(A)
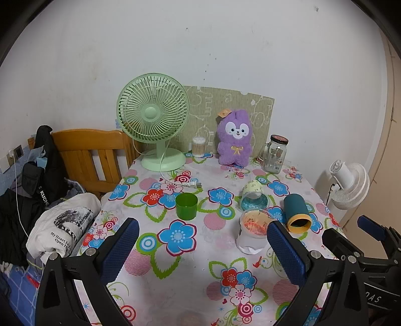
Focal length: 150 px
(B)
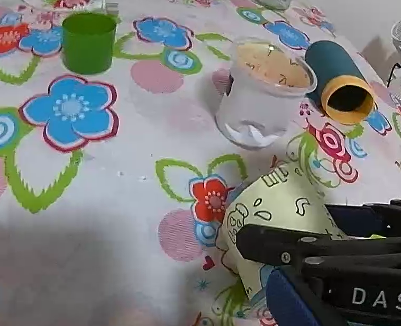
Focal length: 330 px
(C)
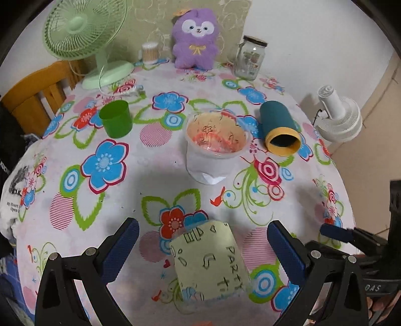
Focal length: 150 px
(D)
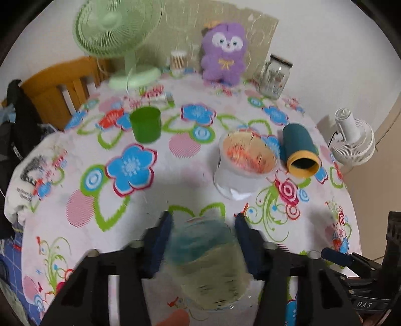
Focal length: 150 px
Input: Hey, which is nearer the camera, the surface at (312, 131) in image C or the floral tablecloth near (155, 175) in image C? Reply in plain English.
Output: The floral tablecloth near (155, 175) in image C, I think.
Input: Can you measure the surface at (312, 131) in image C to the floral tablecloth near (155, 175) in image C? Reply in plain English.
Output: About 15.7 in apart.
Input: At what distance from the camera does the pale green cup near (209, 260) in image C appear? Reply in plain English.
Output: Around 4.1 in.
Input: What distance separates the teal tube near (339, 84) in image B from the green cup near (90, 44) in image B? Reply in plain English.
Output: Around 10.2 in.
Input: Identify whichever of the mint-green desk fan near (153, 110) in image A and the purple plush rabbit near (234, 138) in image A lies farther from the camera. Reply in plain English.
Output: The purple plush rabbit is the more distant one.
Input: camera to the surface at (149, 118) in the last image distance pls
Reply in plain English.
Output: About 9.7 in.
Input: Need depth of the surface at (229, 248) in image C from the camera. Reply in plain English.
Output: About 4.4 in.
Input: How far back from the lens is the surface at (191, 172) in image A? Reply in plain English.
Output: It's about 21.2 in away.
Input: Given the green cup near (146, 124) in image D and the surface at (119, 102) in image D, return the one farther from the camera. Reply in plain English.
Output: The more distant is the surface at (119, 102) in image D.
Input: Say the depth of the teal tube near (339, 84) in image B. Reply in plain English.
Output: 12.7 in or so.
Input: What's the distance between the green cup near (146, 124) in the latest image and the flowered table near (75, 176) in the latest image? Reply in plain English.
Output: The distance is about 6.0 in.
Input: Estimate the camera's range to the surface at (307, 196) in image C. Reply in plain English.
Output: It's about 8.7 in away.
